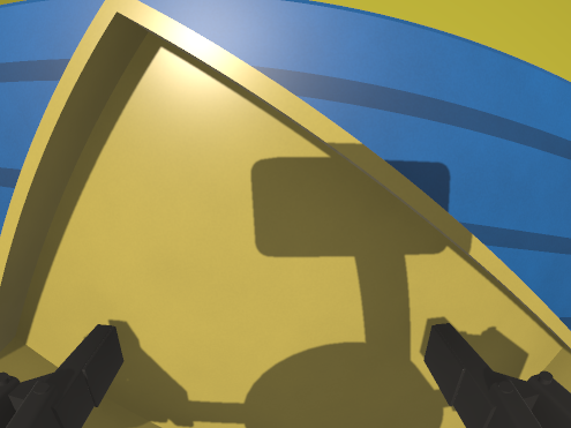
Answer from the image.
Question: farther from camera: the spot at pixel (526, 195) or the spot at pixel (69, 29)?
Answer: the spot at pixel (526, 195)

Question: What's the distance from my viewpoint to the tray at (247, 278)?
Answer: about 4.5 inches

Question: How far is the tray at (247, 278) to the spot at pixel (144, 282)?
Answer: about 1.4 inches

